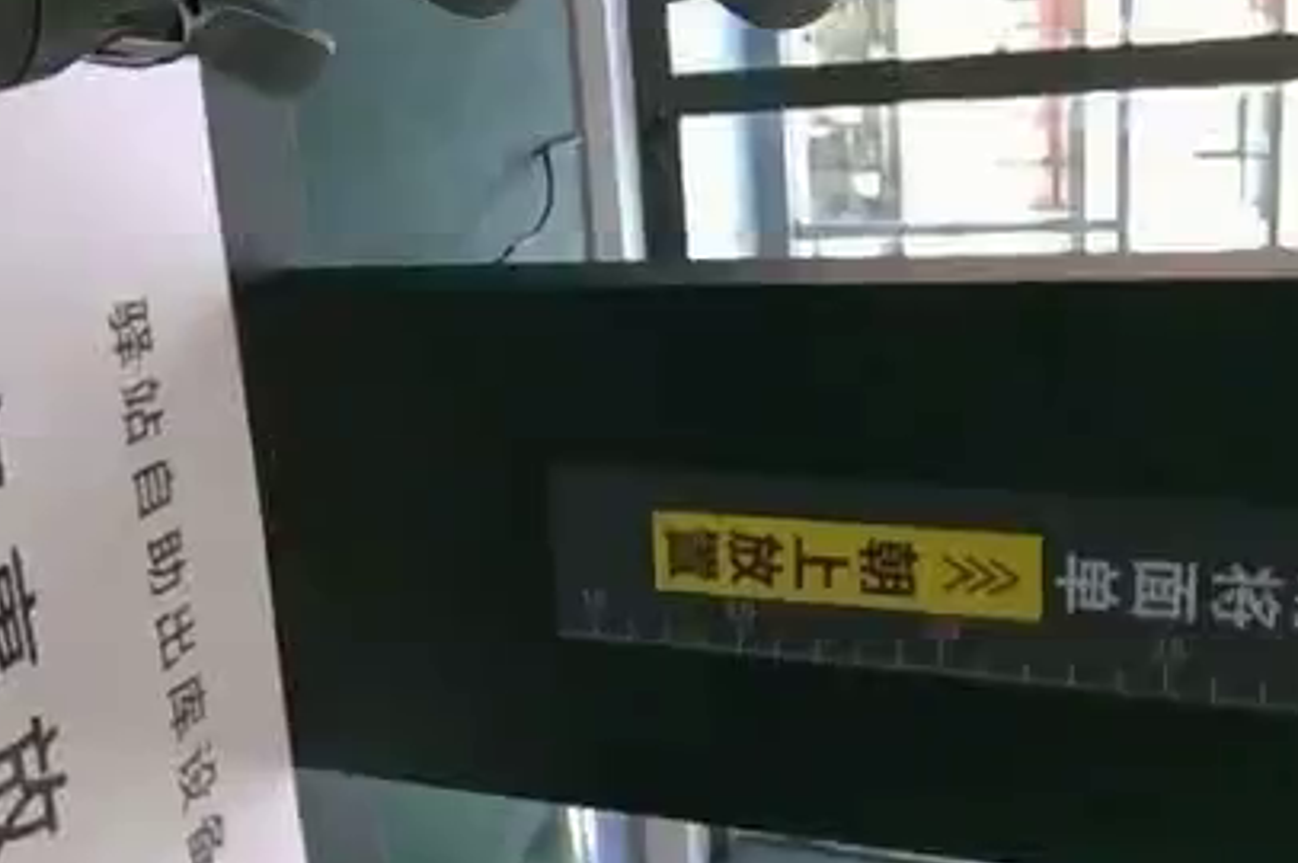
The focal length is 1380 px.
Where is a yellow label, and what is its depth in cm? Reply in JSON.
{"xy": [954, 573], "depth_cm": 27.4}
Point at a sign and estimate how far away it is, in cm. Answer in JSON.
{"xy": [1283, 608], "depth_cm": 25.0}
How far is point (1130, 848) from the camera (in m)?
0.274
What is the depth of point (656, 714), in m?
0.311
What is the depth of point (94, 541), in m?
0.285
